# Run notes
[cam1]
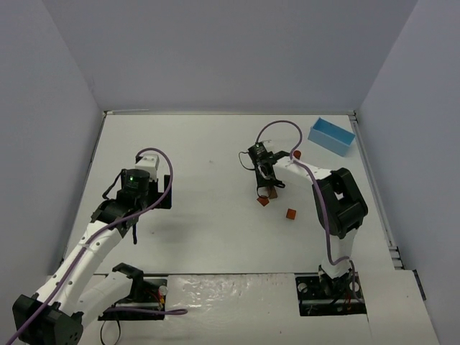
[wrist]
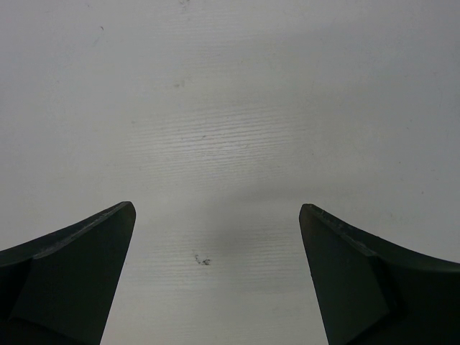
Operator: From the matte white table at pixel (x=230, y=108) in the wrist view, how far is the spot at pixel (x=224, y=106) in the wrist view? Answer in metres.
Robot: 0.006 m
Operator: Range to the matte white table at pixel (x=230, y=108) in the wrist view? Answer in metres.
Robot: 0.287 m
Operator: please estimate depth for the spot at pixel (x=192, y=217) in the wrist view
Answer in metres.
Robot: 0.289 m
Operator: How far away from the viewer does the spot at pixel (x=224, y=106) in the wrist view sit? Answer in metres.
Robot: 0.287 m
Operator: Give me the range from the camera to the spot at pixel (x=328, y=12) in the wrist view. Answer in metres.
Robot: 0.283 m
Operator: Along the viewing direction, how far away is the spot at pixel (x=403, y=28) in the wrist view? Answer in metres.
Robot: 0.281 m
